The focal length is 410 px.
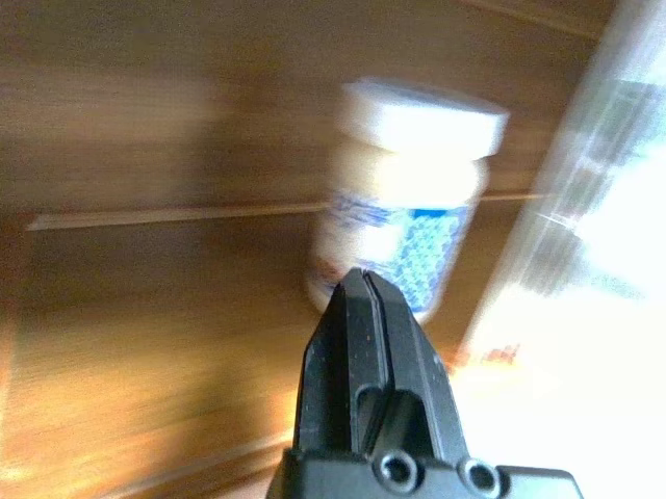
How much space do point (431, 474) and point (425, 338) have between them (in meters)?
0.030

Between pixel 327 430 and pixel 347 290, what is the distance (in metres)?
0.033

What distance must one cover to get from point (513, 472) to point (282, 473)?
3.5 centimetres

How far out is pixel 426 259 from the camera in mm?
175

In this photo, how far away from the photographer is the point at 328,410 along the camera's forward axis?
0.220 feet

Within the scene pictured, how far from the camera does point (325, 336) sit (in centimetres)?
8.3

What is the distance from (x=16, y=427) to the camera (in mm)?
159

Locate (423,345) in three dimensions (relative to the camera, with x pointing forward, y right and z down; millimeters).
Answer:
(80, 18, 19)

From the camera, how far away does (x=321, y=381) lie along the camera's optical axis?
0.236 ft

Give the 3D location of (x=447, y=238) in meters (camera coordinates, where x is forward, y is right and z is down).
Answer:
(0.176, 0.049, -0.005)

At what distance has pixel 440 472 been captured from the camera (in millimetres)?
58

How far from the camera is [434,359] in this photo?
79 mm

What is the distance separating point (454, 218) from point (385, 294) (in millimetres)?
91

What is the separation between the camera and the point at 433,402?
6.9cm

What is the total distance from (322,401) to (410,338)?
0.070 feet

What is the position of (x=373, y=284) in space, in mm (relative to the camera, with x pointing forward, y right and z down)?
(96, 9, 8)

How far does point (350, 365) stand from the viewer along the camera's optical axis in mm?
70
